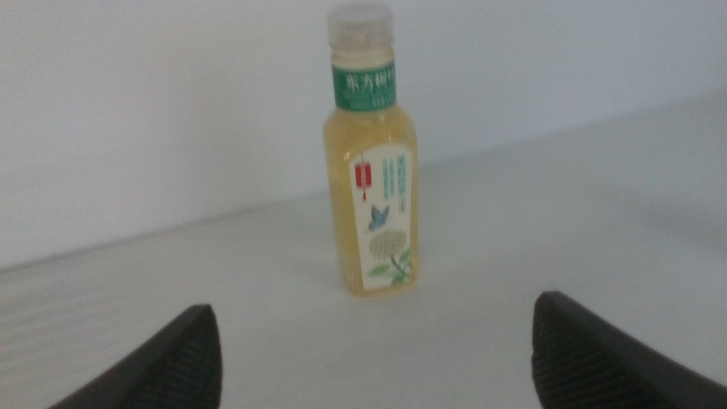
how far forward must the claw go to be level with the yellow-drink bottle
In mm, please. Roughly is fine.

about 220 mm

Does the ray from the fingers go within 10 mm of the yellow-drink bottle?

no

